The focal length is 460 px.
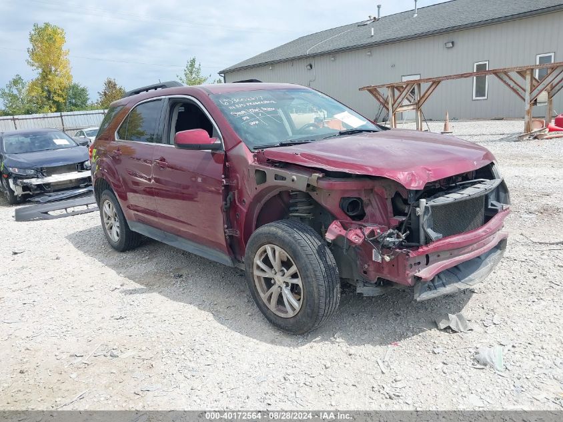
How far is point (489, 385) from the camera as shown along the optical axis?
2735 mm

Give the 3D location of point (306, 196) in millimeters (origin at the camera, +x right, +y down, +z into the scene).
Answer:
(189, -111, 3433)

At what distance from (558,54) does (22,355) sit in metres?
20.7

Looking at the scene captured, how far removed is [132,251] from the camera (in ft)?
19.4

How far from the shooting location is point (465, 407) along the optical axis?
2.59 m

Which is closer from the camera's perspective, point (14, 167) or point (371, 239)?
point (371, 239)

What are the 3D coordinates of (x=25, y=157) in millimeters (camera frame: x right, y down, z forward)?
(-5654, -1177, 10043)

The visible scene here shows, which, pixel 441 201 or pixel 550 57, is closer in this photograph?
pixel 441 201

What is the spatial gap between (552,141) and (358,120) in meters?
9.21

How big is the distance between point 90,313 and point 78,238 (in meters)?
2.91

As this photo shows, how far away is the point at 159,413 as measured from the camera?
2756 millimetres

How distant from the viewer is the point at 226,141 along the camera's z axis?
12.6 ft

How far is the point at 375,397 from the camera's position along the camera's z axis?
2742 millimetres

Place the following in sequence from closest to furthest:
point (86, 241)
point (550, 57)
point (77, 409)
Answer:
point (77, 409) → point (86, 241) → point (550, 57)

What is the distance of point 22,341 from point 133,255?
2.08m

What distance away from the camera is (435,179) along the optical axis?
2.99 metres

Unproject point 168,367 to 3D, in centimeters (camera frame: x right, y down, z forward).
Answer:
(-80, 111, 323)

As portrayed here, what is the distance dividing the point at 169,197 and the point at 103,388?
6.46 feet

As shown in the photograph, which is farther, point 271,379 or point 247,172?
point 247,172

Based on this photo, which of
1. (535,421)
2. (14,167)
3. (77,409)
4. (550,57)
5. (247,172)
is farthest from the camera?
(550,57)

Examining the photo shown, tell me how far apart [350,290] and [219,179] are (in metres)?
1.51

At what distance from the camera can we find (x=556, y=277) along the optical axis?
399 centimetres

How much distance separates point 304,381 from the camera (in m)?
2.94
